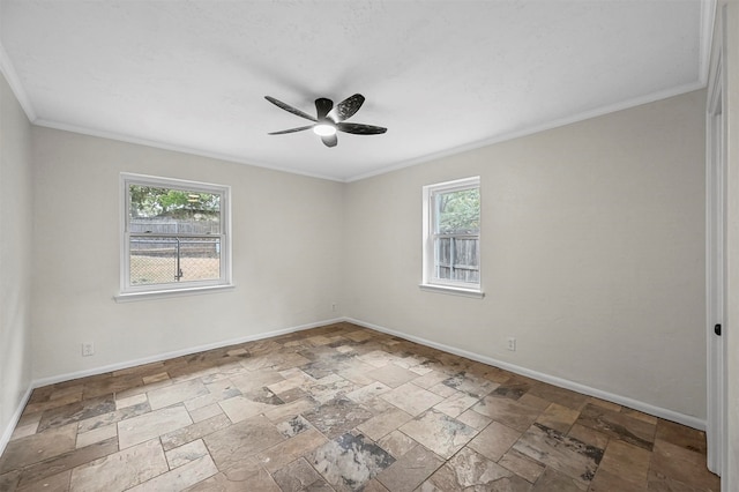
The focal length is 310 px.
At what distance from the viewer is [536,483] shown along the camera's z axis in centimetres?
174

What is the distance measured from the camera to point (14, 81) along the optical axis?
2.20 m

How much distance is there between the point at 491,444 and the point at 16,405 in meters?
3.51

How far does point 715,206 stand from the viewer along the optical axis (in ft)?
6.47

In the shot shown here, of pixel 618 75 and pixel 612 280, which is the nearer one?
pixel 618 75

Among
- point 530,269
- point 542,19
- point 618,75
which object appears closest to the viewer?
point 542,19

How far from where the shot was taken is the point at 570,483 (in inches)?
68.4

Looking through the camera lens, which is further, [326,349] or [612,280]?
[326,349]

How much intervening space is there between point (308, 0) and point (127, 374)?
3.71m

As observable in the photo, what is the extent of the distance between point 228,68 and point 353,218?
326cm

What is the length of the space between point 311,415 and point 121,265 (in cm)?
263

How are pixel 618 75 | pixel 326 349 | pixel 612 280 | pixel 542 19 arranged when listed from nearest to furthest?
pixel 542 19, pixel 618 75, pixel 612 280, pixel 326 349

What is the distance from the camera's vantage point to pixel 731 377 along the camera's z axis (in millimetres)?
1184

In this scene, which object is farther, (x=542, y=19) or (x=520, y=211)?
(x=520, y=211)

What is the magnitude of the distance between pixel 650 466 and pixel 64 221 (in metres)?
5.01

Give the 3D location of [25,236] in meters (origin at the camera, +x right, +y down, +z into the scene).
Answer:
(-2.91, -0.08, 2.65)

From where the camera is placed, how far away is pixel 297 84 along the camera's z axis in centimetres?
227

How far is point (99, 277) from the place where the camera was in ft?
10.5

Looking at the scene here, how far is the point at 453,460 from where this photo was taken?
1930 mm

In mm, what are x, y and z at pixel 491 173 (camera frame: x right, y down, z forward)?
(1338, -793, 3439)

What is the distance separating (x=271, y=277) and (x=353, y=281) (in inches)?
52.7

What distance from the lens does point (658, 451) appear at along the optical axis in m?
2.00

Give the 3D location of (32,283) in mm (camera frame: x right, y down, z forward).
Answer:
(-3080, 343, 2865)
